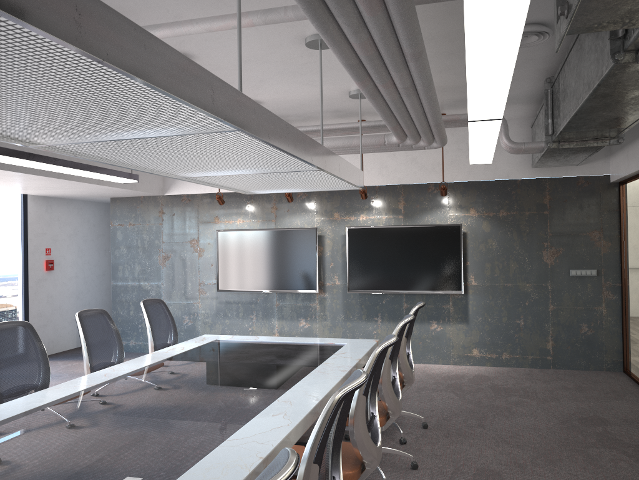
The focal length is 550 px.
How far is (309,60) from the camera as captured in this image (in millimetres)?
4968

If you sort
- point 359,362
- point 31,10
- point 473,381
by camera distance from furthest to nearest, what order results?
point 473,381 → point 359,362 → point 31,10

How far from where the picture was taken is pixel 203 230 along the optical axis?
8706 mm

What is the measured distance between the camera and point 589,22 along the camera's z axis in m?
2.50

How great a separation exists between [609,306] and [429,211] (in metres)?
2.62

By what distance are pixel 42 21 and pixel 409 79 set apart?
274cm

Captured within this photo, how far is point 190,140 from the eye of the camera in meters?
3.25

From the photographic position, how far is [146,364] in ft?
14.7

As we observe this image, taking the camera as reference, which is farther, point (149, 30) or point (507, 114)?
point (507, 114)

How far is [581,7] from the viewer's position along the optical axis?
7.70 ft

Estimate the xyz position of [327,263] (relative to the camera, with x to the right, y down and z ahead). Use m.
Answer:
(0.12, 0.35, 8.16)

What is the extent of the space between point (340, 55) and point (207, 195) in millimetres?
5776

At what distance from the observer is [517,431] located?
4.94m

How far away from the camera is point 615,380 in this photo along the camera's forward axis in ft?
21.9

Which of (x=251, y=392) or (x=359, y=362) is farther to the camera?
(x=359, y=362)

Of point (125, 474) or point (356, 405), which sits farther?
point (356, 405)

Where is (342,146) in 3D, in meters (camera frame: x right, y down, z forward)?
(0.26, -1.06, 6.30)

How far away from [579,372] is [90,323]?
5920 mm

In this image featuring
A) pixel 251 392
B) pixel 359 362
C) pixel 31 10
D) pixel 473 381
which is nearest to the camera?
pixel 31 10

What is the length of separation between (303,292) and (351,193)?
1610 millimetres

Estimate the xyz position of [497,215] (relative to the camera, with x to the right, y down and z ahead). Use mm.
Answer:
(2415, -327, 7529)

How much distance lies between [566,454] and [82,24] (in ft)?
14.7

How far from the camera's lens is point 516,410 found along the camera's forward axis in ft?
18.2
